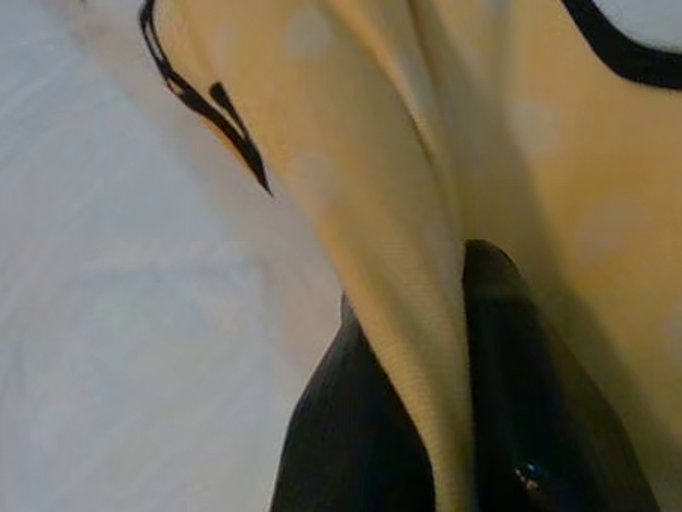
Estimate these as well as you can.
I'd like the distance from the camera to the surface at [476, 54].
=> Roughly 104 millimetres from the viewpoint.
Does the surface at [431, 170] lie farther from the camera than the surface at [29, 398]? Answer yes or no.
=> no
Looking at this photo, what's the depth of the surface at [571, 36]?
=> Roughly 95 millimetres from the viewpoint.
how far between the surface at [476, 54] and the surface at [29, 398]
=> ~221 millimetres
Tell me the distance between the surface at [664, 420] and the surface at [229, 401].
=> I'd say 125 millimetres.
